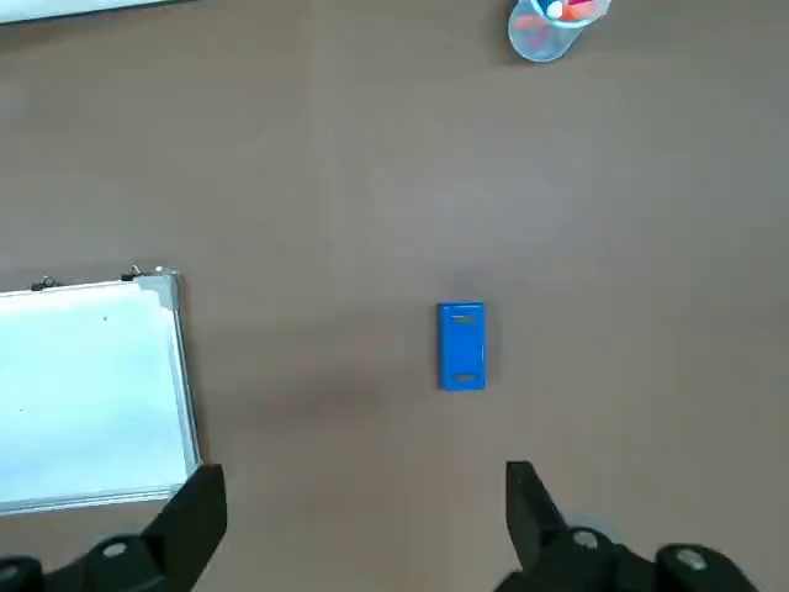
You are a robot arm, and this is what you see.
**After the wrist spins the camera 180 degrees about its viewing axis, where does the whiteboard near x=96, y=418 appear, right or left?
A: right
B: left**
A

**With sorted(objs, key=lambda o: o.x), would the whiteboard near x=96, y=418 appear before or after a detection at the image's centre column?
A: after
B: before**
B

